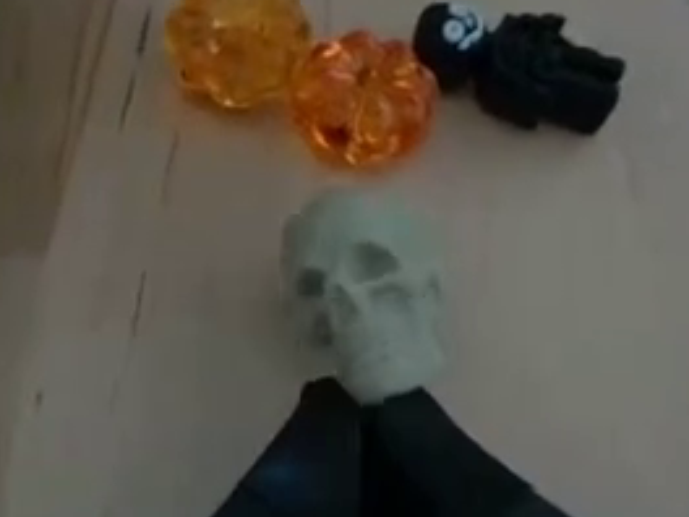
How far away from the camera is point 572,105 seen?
0.143 metres

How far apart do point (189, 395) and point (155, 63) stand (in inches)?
2.37

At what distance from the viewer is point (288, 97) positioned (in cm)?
13.7

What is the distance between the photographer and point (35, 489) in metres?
0.104

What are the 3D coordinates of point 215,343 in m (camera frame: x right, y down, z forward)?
(-0.018, 0.012, 0.118)

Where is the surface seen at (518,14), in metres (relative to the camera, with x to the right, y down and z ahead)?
(0.029, -0.041, 0.146)

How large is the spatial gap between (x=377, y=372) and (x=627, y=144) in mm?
73

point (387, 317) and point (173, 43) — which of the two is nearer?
point (387, 317)

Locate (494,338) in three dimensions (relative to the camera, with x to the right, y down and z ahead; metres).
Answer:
(0.021, 0.012, 0.125)

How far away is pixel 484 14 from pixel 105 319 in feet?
0.295

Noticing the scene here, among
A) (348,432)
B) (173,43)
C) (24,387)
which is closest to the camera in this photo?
(348,432)

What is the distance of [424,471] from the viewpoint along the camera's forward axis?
7.9 cm

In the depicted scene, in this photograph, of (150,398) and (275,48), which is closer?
(150,398)

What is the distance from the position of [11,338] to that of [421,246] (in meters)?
0.057

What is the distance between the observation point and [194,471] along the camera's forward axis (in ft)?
0.355

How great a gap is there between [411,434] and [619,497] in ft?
0.138

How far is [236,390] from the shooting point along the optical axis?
11.5 cm

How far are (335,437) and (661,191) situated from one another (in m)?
0.082

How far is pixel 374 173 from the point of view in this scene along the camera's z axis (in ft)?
0.449

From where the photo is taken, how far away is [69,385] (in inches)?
4.40

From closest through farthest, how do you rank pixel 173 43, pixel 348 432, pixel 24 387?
1. pixel 348 432
2. pixel 24 387
3. pixel 173 43

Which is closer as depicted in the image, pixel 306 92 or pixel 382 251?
pixel 382 251

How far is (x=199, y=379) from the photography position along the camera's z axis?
11.5cm
